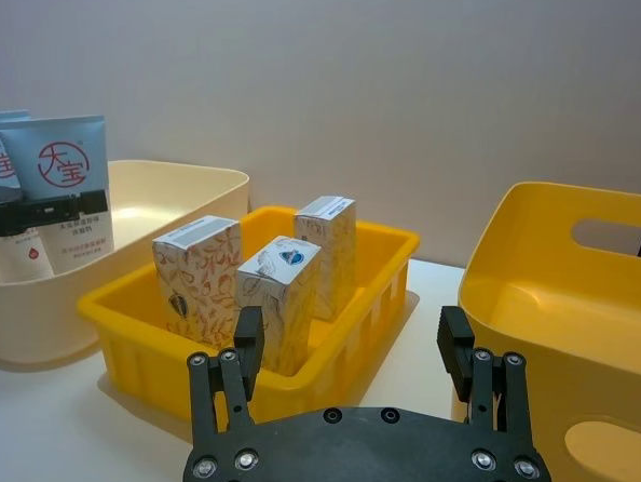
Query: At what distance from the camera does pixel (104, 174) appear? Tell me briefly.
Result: 15.5 inches, roughly.
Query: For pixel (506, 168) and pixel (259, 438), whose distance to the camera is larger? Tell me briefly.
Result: Looks like pixel (506, 168).
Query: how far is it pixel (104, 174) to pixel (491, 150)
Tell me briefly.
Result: That's roughly 15.3 inches.
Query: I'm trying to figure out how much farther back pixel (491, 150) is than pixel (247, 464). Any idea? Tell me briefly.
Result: I'd say 13.3 inches.
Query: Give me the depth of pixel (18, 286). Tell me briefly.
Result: About 11.6 inches.
